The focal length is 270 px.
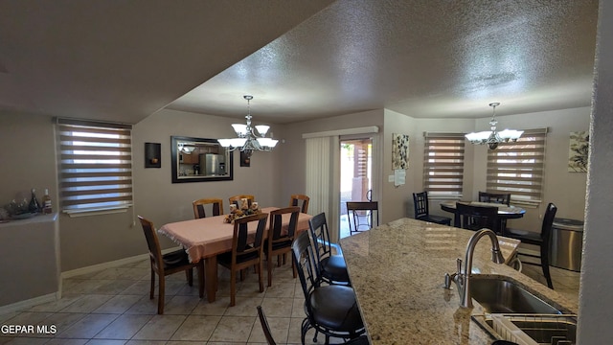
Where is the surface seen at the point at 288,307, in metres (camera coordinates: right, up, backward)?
(-0.18, -1.37, -2.71)

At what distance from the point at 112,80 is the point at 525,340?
104 inches

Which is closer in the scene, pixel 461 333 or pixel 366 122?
pixel 461 333

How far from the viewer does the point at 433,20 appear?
1.47 m

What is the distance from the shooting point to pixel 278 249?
3.30 meters

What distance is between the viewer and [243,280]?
330 centimetres

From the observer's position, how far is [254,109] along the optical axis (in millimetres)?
3998

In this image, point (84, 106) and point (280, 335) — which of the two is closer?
point (280, 335)

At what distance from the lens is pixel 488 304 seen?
147 cm

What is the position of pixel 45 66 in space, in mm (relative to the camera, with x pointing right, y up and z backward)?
(-1564, 634, -1592)

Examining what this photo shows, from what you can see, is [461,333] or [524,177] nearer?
[461,333]

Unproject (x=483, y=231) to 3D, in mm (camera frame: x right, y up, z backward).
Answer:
(812, -271, -1221)

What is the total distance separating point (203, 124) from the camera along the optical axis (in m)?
4.42

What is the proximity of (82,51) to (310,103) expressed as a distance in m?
2.47

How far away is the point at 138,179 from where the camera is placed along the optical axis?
3830mm

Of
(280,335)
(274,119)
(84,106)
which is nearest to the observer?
(280,335)

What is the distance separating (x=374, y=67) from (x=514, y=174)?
370 centimetres

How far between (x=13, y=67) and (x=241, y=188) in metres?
3.55

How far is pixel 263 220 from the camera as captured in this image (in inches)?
113

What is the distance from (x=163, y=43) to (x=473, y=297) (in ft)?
7.08

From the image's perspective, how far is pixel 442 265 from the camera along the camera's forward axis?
166 centimetres

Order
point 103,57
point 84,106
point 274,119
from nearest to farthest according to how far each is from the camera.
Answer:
point 103,57, point 84,106, point 274,119

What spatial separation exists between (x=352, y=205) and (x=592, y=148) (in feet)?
9.71
